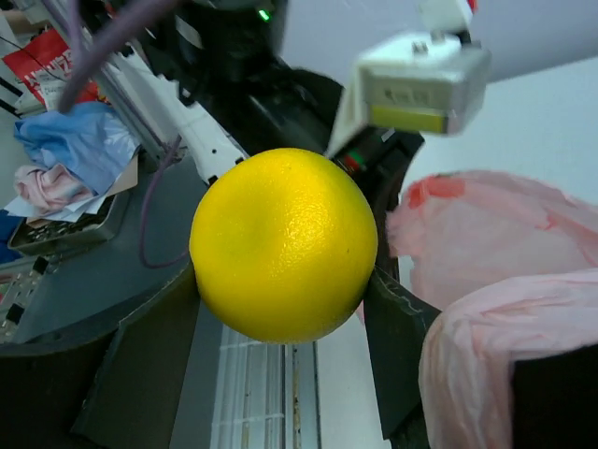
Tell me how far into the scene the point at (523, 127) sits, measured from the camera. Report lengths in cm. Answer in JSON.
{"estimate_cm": 62.9}

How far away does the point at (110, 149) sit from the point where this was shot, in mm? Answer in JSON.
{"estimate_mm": 792}

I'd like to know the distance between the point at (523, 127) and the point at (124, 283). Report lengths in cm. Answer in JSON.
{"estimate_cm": 75.8}

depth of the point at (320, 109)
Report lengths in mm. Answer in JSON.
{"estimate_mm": 213}

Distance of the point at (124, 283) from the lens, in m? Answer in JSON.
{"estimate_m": 0.658}

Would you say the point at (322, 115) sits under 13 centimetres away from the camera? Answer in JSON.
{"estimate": false}

